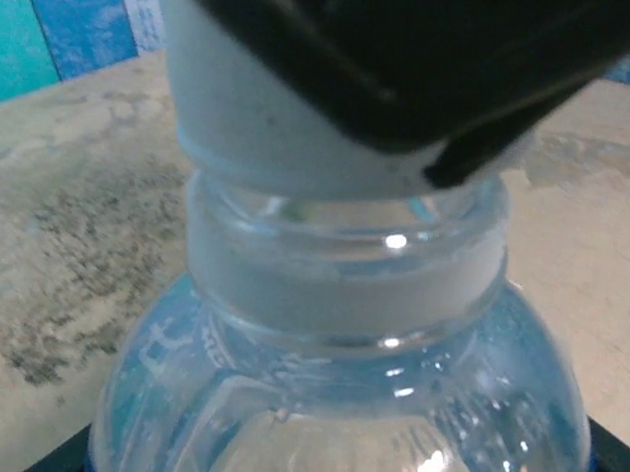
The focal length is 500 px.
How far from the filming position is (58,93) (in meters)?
0.481

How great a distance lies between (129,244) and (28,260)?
0.055 metres

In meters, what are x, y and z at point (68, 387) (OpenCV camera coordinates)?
(-0.107, 0.066, 0.221)

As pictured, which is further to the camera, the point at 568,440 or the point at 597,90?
the point at 597,90

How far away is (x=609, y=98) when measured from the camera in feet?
1.463

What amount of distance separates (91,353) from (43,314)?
0.042 meters

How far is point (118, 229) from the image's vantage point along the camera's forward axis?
30.8 centimetres

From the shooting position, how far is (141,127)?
1.372 ft

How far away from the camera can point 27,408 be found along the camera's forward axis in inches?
8.41

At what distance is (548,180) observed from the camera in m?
0.338

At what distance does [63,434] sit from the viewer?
8.00 inches

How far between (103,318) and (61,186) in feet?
0.466

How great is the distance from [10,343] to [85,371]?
0.045 metres

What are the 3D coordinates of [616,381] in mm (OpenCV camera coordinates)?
(132, 64, 211)

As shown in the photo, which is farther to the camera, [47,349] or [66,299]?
[66,299]

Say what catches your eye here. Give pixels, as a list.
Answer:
- blue-labelled bottle [337, 425]

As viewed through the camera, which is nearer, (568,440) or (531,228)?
(568,440)

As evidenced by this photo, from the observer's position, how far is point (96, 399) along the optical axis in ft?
0.709
